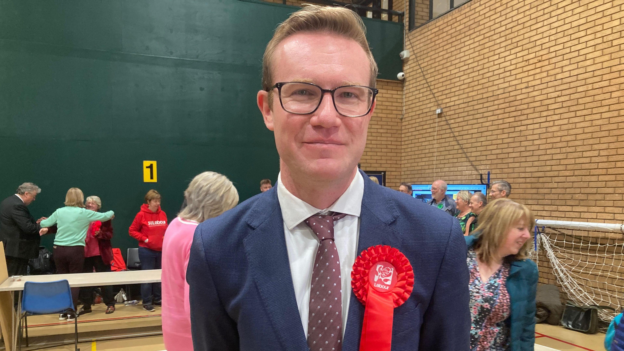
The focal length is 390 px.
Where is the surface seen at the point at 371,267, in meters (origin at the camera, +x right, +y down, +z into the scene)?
(0.15, 0.23, 0.97)

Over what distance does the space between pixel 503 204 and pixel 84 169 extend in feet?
23.2

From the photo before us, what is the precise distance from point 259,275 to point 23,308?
14.5 feet

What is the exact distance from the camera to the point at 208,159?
7969 mm

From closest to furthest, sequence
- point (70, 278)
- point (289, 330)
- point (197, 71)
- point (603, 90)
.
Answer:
point (289, 330) → point (70, 278) → point (603, 90) → point (197, 71)

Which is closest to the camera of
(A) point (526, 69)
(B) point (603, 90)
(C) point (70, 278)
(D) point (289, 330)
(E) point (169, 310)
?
(D) point (289, 330)

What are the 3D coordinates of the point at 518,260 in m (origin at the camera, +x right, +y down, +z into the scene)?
(1.28, 0.52, 2.44)

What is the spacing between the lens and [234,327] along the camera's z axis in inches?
41.1

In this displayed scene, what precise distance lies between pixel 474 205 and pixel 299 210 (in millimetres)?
5327

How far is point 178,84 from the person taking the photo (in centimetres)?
780

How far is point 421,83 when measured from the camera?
8953mm

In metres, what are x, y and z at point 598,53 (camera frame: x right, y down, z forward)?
(4.01, -1.72, 5.53)

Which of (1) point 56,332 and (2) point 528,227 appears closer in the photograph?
(2) point 528,227

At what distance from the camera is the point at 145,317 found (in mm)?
6035

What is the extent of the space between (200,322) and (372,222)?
1.72 ft

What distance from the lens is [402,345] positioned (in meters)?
0.94

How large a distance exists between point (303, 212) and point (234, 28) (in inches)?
315

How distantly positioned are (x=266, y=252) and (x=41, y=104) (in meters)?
7.68

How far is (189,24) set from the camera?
7.87 metres

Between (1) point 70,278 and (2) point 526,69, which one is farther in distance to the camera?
(2) point 526,69

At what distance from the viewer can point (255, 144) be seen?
8312 mm

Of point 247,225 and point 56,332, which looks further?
point 56,332

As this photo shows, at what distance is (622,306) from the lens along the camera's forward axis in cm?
519
